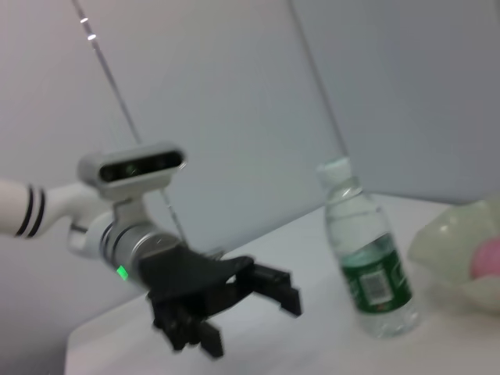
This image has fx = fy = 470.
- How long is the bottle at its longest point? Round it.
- 0.18 meters
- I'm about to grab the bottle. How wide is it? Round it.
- 0.06 meters
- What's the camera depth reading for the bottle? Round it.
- 0.44 meters
